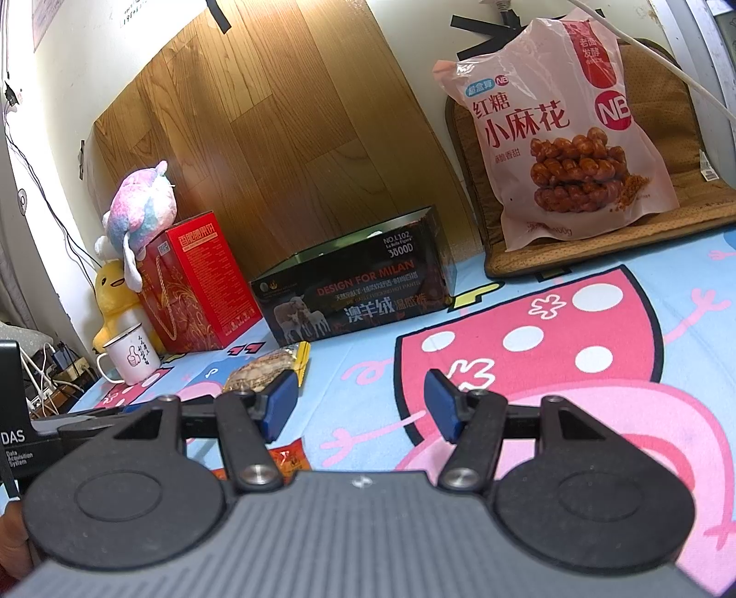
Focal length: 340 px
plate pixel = not in view
point (x=308, y=223) camera distance (inches) = 19.8
the packet @ (x=265, y=368) distance from viewpoint (inches) = 11.6
